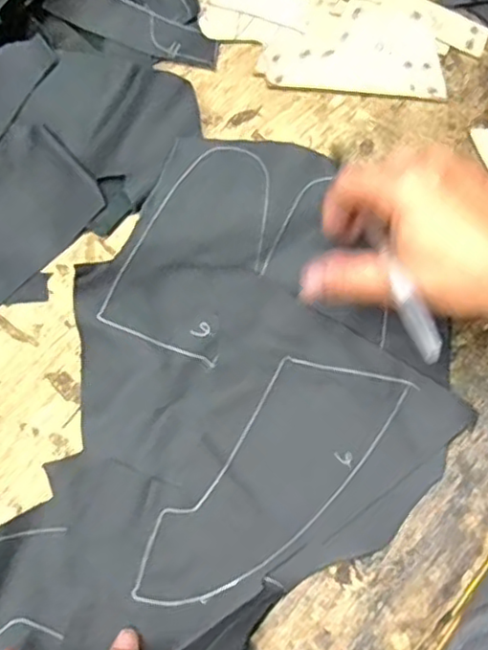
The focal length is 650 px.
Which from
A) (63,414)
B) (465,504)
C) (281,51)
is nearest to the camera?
(465,504)

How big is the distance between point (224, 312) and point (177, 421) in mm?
72

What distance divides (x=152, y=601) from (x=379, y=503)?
13.5 cm

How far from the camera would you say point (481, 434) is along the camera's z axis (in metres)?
0.375

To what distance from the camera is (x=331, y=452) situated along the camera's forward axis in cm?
38.0

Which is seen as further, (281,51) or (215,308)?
(281,51)

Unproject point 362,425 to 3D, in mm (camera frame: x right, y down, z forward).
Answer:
(70, 59, 382)

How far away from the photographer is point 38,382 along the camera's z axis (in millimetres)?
423

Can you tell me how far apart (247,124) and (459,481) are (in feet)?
0.906

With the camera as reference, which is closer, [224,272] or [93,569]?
[93,569]

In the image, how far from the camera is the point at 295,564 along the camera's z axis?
1.205ft

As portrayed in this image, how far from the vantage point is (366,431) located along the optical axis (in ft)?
1.250

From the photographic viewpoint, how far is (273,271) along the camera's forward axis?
0.419m

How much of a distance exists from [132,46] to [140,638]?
0.385 meters

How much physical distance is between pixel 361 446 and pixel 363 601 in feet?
0.272

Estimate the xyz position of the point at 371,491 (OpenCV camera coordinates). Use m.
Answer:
(0.074, 0.095, 0.373)

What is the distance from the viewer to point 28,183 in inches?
17.67

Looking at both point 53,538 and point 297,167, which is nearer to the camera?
point 53,538

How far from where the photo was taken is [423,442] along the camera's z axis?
376mm

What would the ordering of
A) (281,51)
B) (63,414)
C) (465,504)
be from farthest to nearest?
(281,51) → (63,414) → (465,504)

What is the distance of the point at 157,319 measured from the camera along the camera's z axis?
41.5 cm

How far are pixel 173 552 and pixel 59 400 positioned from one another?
11.7cm

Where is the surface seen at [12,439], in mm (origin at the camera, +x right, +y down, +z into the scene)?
(-139, 69, 416)
